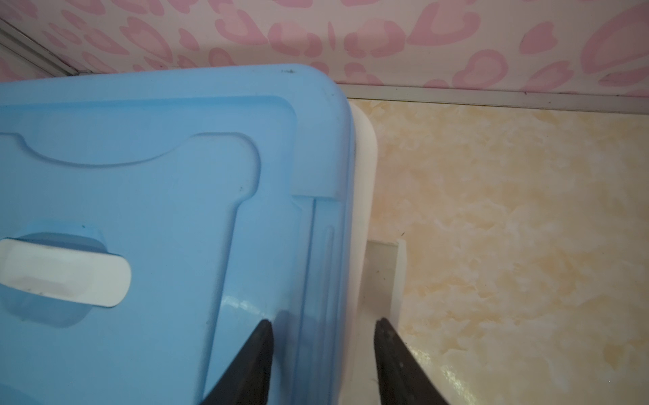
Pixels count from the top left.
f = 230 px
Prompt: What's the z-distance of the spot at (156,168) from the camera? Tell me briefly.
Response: Measured from the camera, the spot at (156,168) is 13.8 cm away.

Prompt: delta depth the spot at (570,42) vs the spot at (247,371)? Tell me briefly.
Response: The front-to-back separation from the spot at (247,371) back to the spot at (570,42) is 17.0 cm.

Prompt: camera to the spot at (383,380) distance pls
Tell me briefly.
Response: In this image, the depth of the spot at (383,380) is roughly 8.4 cm.

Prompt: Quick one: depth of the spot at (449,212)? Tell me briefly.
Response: Measured from the camera, the spot at (449,212) is 26.8 cm away.

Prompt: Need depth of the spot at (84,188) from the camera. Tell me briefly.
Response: Seen from the camera, the spot at (84,188) lies at a depth of 14.5 cm.

